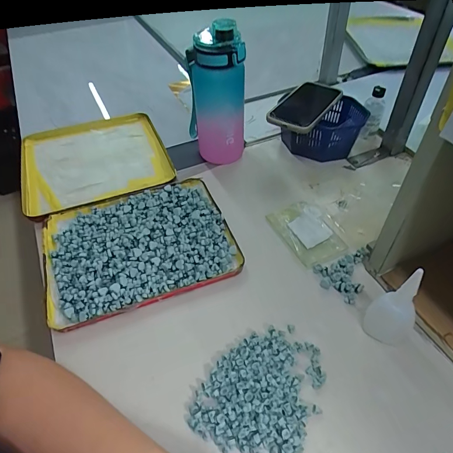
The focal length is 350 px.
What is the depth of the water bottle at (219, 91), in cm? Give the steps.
Edge pixels: (215, 19), (215, 164)
Real size ≈ 23.4 cm
Size in pixels = 164 - 19 = 145 px
Depth = focal length × real size / size in pixels = 350 × 23.4 / 145 = 56.5 cm
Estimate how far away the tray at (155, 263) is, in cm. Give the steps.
Edge pixels: (45, 299), (236, 240)
Real size ≈ 27.6 cm
Size in pixels = √((236 - 45)² + (299 - 240)²) = 200 px
Depth = focal length × real size / size in pixels = 350 × 27.6 / 200 = 48.3 cm
